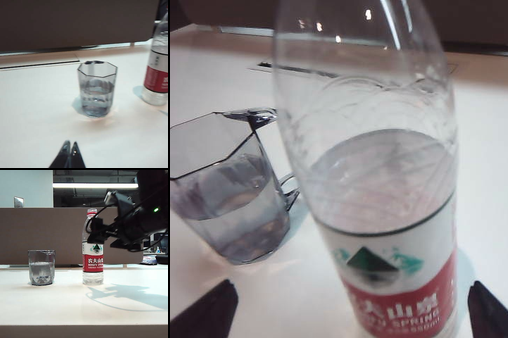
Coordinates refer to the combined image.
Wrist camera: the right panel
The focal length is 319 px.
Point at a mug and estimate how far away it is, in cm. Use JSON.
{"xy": [221, 186], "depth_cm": 20.9}
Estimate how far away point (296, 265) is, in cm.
25.8
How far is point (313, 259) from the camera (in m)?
0.259
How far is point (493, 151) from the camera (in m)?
0.330
